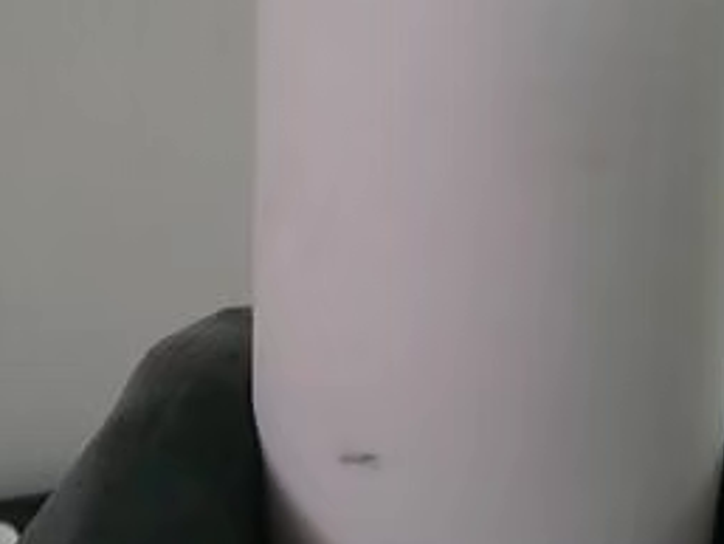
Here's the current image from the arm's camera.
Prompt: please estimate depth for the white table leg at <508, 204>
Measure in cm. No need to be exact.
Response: About 6 centimeters.

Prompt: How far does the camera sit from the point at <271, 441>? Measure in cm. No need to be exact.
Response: About 7 centimeters.

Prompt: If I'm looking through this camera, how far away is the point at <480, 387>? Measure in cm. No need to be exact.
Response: About 6 centimeters.

